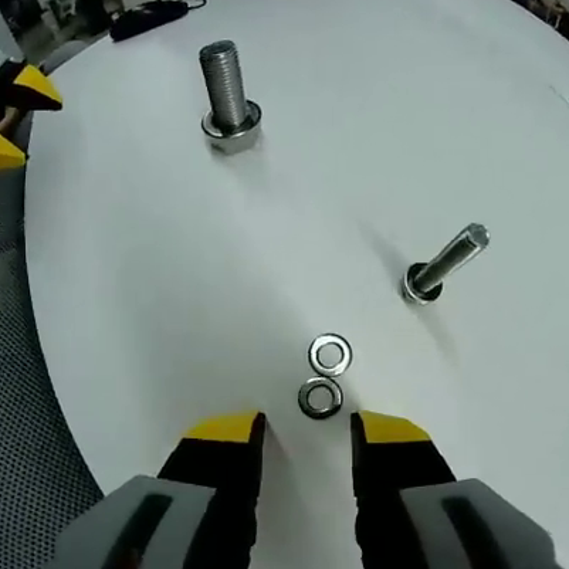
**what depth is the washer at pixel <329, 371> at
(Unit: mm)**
131 mm

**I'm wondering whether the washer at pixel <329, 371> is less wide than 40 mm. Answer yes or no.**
yes

